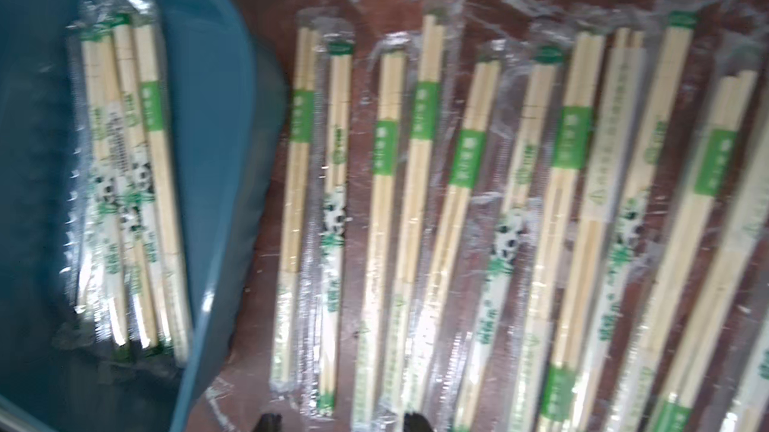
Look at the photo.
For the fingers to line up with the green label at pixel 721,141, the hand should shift 16.3 cm right.
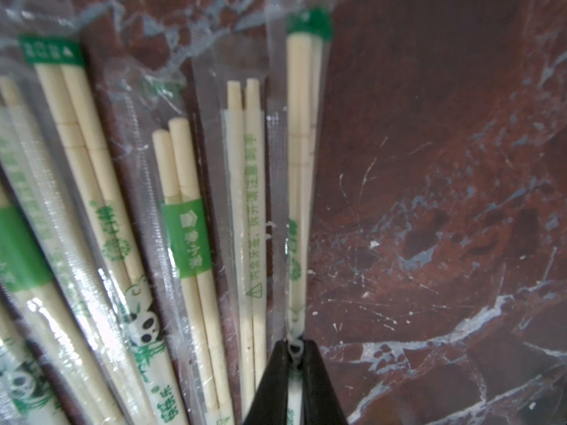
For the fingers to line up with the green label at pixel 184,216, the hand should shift 3.8 cm left.
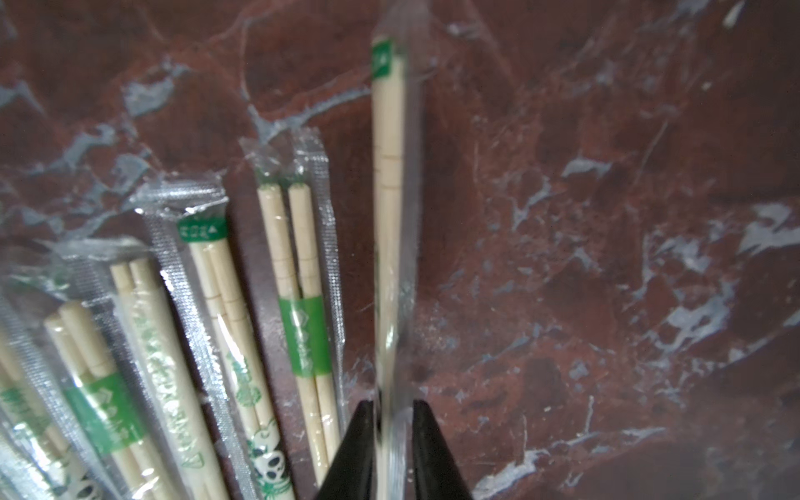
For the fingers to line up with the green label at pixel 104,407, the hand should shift 9.3 cm left.
